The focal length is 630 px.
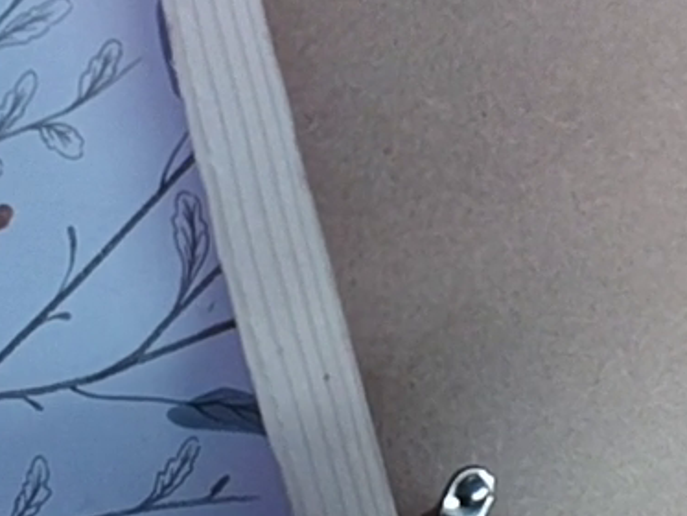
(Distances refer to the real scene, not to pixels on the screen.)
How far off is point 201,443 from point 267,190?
0.145ft

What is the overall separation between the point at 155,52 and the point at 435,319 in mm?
66

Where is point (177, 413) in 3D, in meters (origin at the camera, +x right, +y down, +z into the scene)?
(-0.027, 0.025, 0.099)

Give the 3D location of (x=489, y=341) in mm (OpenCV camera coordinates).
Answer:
(24, 14, 101)

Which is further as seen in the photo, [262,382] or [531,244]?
[531,244]

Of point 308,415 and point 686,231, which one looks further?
point 686,231

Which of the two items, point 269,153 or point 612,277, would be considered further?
point 612,277

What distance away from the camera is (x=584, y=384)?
0.340 ft

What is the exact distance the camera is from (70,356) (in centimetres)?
9.7

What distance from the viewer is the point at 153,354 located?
0.10m

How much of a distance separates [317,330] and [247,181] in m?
0.02

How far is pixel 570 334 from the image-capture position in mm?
104

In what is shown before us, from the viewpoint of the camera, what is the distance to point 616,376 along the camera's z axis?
10.5cm

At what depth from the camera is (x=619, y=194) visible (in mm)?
108

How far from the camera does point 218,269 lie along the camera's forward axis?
10.2 centimetres

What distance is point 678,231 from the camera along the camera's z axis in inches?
4.34

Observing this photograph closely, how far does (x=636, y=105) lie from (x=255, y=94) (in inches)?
2.88

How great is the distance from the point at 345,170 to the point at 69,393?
0.192 feet

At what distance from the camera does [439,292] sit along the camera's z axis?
100 millimetres

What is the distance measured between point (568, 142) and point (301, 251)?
0.06 m

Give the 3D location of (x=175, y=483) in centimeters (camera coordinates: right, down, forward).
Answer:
(-2.8, 3.7, 9.8)
